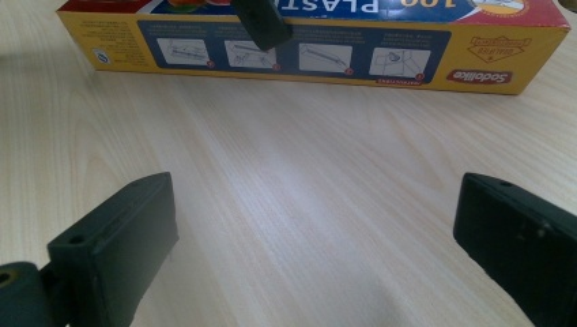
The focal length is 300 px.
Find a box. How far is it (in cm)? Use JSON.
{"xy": [475, 45], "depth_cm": 18.9}
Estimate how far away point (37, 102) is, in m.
0.233
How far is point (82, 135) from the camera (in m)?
0.209
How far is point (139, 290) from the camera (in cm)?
7.4
